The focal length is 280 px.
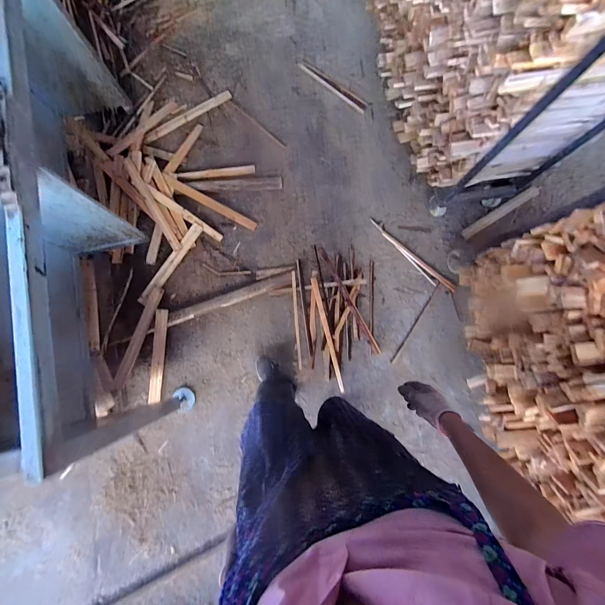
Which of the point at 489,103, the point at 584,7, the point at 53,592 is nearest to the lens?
the point at 584,7

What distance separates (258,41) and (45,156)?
132.8 cm

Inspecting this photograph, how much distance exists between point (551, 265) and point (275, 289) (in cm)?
106.7

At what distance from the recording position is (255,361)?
4.505 feet

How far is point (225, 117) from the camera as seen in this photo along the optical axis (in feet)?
5.241

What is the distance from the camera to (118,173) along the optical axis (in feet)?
4.572

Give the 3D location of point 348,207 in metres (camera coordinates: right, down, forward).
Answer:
(0.255, -0.525, 1.539)

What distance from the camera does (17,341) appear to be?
0.649 m

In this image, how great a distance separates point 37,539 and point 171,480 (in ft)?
2.274

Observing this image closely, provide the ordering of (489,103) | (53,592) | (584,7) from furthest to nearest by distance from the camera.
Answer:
(53,592) > (489,103) > (584,7)

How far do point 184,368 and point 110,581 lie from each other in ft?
3.322

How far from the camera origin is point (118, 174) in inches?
54.82

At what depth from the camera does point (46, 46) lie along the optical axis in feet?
3.771

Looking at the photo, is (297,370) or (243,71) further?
(243,71)

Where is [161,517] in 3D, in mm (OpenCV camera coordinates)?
(-669, 1019, 1319)

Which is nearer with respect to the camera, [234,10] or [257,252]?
[257,252]

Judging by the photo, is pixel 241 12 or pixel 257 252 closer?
pixel 257 252

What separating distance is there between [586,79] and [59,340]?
204.7cm

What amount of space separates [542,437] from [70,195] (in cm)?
176.5

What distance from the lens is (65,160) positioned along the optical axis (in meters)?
1.462

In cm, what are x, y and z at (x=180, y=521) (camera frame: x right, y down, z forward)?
(-57.7, 103.5, 131.6)

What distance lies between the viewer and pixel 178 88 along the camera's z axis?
1.591 meters

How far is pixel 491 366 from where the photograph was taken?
1.074 metres
